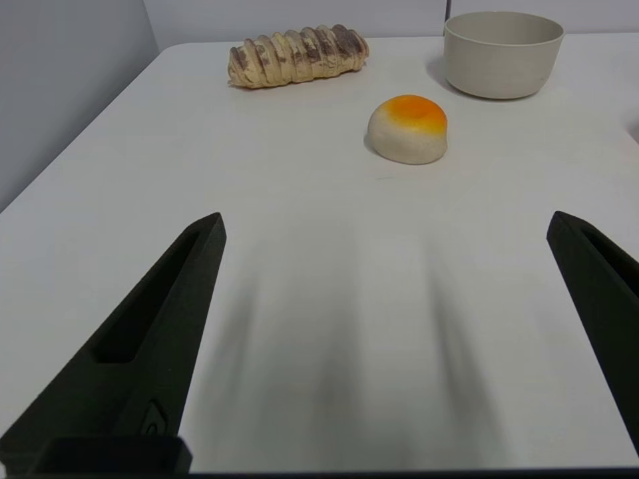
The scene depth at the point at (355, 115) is 411mm.
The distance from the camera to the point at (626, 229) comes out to 259mm.
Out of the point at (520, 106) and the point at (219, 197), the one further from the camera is the point at (520, 106).
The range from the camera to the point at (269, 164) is 354mm.
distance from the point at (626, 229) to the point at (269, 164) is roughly 262mm
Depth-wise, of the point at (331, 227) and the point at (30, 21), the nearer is the point at (331, 227).
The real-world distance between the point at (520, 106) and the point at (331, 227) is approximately 251mm.
